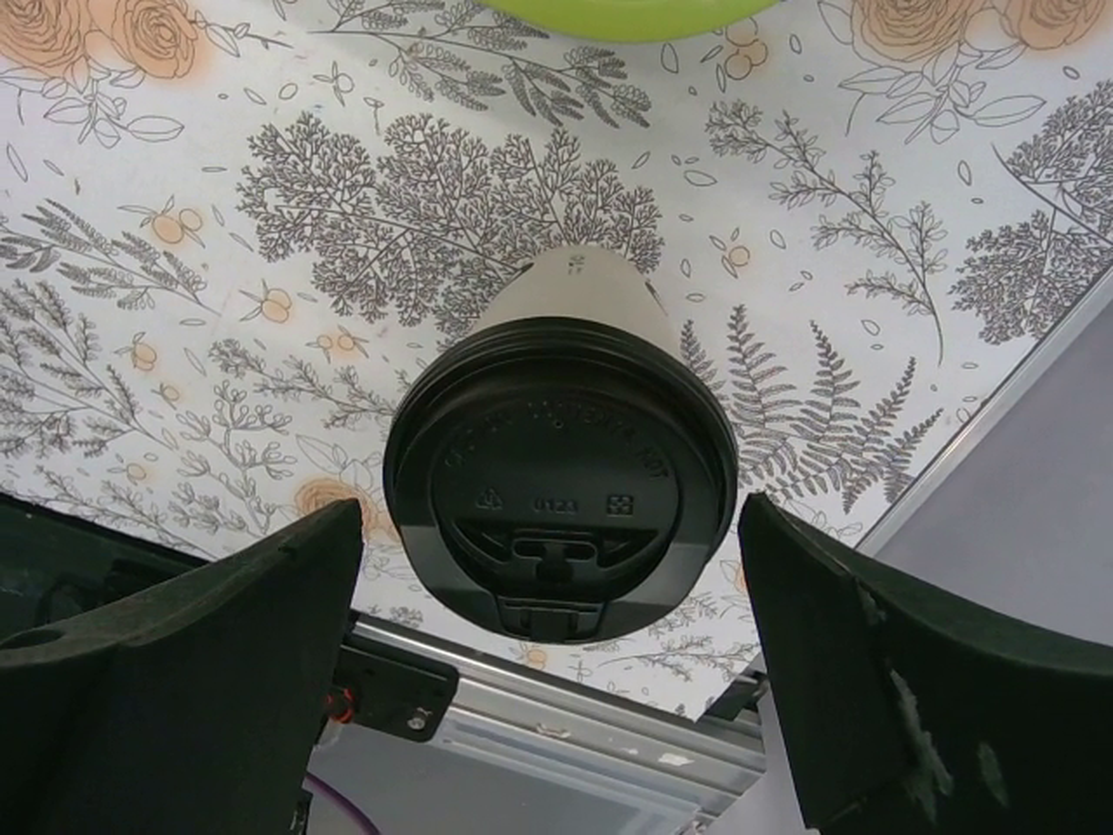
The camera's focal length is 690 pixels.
Estimate the lid near (x=562, y=477)'s real width, not how big it looks in the image. (in cm) Number only. 8.4
